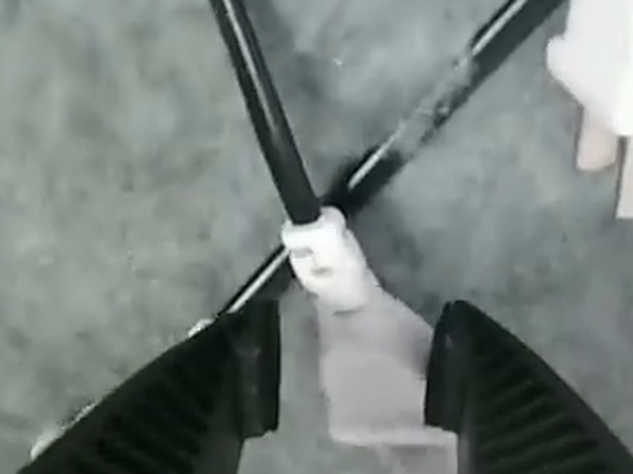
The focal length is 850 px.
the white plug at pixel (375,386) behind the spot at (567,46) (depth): 0.025 meters
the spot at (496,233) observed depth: 0.135 meters
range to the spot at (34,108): 0.127 meters
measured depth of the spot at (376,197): 0.133 meters
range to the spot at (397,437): 0.146 meters
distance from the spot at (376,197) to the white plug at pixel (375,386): 0.031 meters
